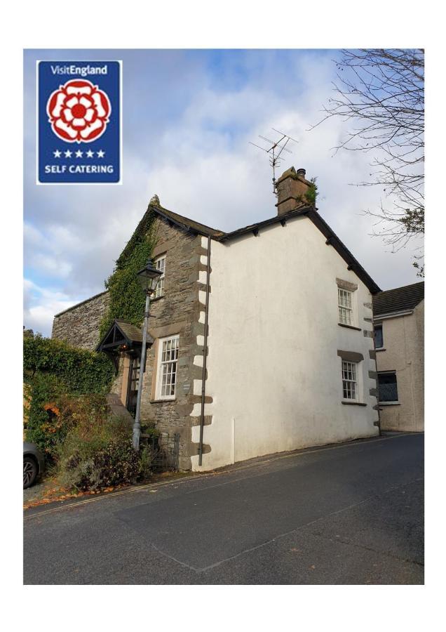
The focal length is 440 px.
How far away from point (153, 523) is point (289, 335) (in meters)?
7.71

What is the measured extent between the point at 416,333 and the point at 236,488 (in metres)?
12.9

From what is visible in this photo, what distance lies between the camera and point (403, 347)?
60.6 feet

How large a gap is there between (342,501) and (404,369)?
12.8 m

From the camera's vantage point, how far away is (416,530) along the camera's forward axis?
532cm

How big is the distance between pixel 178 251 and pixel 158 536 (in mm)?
8207

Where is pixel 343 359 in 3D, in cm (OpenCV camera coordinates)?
(402, 143, 1466)

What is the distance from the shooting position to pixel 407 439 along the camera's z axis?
1386 cm

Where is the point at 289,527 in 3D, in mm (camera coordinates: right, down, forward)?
(845, 2669, 5570)

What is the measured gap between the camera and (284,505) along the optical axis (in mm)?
6656

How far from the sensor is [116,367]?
551 inches

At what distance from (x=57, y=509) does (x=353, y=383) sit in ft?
35.1

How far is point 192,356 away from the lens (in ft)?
34.7

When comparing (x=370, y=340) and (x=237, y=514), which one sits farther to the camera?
(x=370, y=340)

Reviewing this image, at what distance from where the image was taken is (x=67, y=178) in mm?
4164

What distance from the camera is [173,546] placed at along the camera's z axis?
5.06 m

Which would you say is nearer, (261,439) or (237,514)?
(237,514)

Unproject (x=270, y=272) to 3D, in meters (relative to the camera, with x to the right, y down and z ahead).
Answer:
(1.37, -1.25, 12.80)

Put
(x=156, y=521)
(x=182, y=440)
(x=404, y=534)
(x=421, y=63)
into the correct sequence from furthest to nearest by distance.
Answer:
(x=182, y=440), (x=156, y=521), (x=404, y=534), (x=421, y=63)

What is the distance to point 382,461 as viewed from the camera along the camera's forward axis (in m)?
10.1

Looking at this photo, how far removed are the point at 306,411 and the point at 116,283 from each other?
24.6 ft

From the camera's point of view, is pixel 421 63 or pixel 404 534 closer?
pixel 421 63

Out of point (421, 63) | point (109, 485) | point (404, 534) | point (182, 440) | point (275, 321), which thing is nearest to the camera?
point (421, 63)
